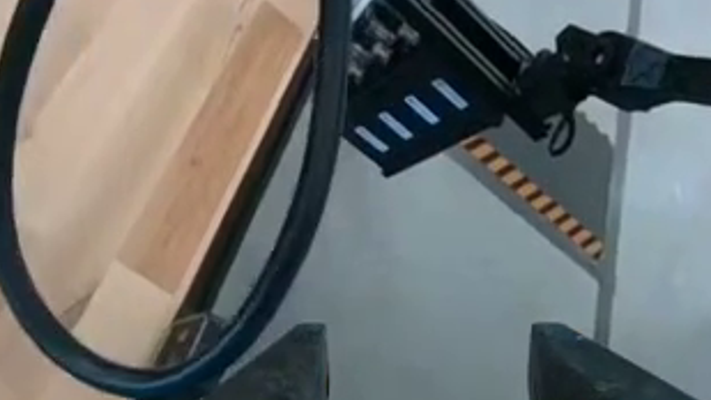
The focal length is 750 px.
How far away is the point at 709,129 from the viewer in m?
3.05

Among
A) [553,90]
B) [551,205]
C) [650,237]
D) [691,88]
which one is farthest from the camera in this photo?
[650,237]

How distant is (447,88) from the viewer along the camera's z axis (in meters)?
0.78

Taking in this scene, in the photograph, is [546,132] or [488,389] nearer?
[546,132]

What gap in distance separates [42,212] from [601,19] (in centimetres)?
264.4

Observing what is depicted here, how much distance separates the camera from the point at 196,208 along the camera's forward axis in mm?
522

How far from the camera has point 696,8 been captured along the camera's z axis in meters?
3.37

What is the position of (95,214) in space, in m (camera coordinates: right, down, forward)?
(-0.164, 0.010, 0.474)

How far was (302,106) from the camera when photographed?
2.034 ft

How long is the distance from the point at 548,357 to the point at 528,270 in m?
1.97

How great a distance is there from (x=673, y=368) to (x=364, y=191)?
1.25 m

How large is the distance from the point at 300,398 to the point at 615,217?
244.1cm

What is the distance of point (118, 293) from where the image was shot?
0.47 m

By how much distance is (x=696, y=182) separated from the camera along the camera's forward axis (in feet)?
9.25

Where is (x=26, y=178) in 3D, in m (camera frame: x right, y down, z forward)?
(-0.199, -0.013, 0.454)

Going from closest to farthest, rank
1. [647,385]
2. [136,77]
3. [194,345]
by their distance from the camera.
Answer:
[647,385]
[194,345]
[136,77]

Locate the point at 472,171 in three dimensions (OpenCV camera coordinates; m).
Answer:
(0.317, -0.076, 2.009)

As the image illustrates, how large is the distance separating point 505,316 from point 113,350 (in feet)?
5.08

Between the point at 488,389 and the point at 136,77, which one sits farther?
the point at 488,389

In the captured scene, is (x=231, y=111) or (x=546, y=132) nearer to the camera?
(x=231, y=111)

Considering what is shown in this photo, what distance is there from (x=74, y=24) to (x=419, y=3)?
0.35 m

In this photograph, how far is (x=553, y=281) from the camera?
2.06 metres

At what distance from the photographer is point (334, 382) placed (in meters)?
1.51
